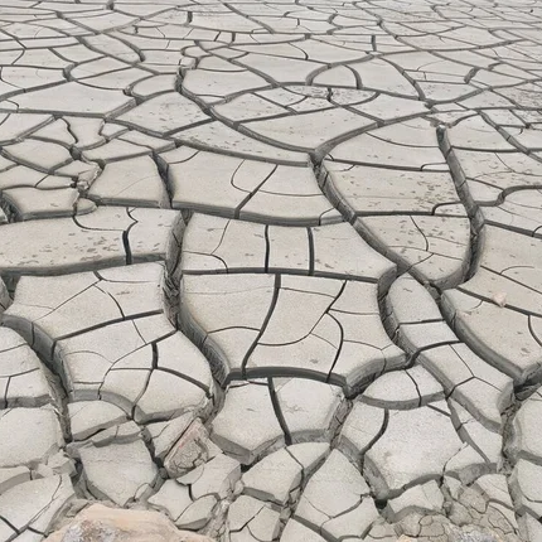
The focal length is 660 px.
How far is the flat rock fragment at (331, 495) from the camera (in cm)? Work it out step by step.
Edge pixels: (346, 457), (300, 522)
Physical size ~ 17.1 cm
Size in the image = sqrt((346 - 300)**2 + (522 - 457)**2) = 80 px
Distance = focal length * physical size / size in the image = 660 * 17.1 / 80 = 141.1 cm
